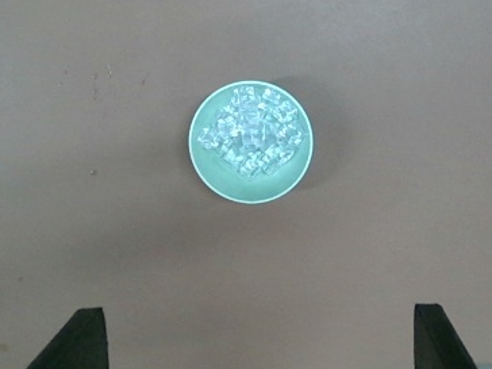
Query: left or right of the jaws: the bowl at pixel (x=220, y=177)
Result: left
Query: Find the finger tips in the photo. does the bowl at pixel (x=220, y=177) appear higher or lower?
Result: higher
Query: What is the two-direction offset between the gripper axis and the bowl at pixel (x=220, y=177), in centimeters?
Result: left: 6.8 centimeters and down: 4.8 centimeters
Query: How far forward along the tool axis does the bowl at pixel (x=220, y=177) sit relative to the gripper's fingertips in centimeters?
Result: 42.2 centimeters
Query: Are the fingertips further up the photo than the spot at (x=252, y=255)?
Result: no
